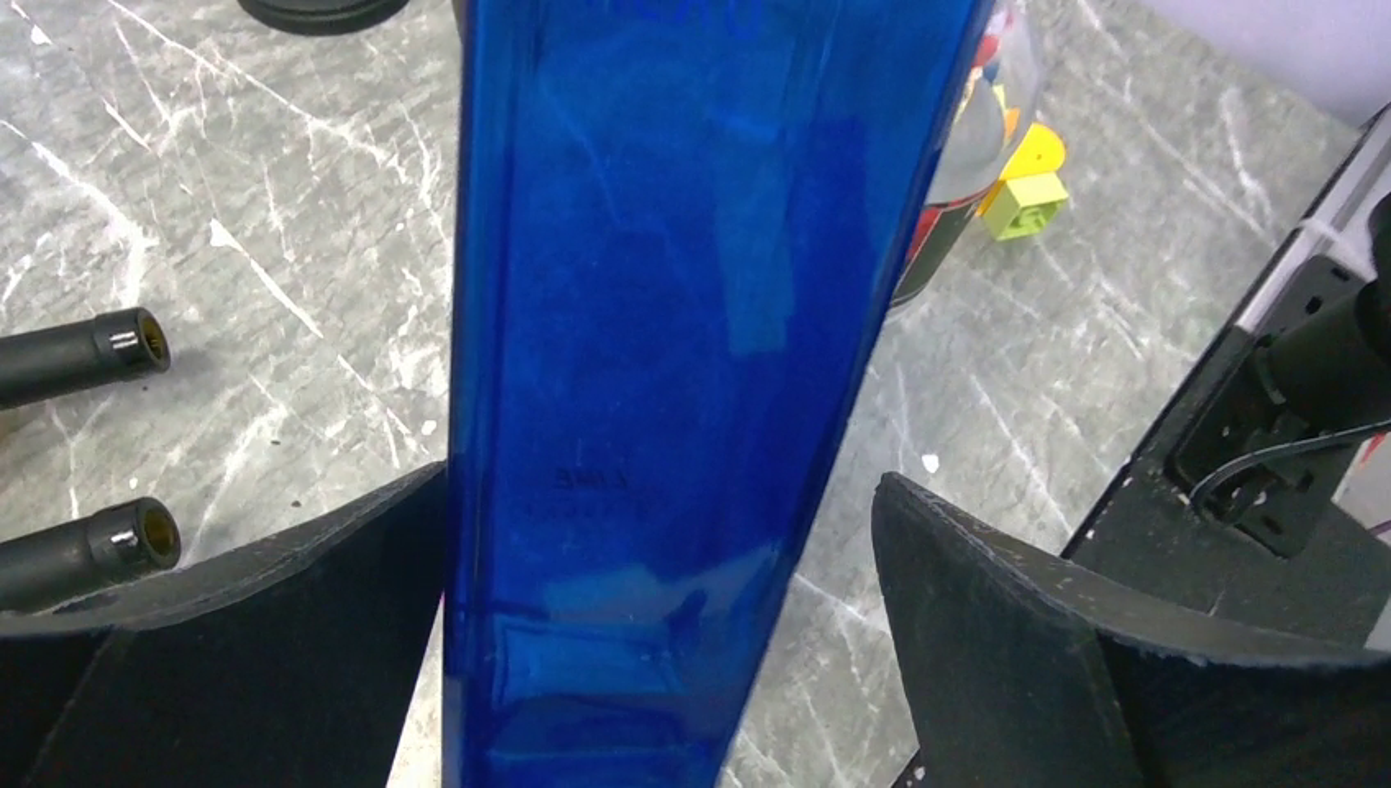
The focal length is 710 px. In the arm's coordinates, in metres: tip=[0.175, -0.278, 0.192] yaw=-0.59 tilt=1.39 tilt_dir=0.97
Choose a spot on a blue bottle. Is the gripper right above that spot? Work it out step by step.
Blue bottle: at (702, 143)
Where the gripper would land: (664, 481)
Gap right in the picture: about -0.001 m
Gap up in the picture: about 0.015 m
Picture right, in the arm's axes = (cos(yaw), sin(yaw)) = (cos(-0.59), sin(-0.59)) = (0.831, -0.556)
Picture up, in the arm's axes = (-sin(yaw), cos(yaw)) = (0.556, 0.831)
Move = gap right * picture right + gap up * picture up = -0.001 * (0.831, -0.556) + 0.015 * (0.556, 0.831) = (0.008, 0.013) m
Goal = tip + move = (0.175, -0.278) + (0.008, 0.013) = (0.183, -0.265) m
Length of the move = sqrt(0.008^2 + 0.013^2) = 0.015 m
Lined up (within 0.02 m)? 0.015 < 0.02, so yes
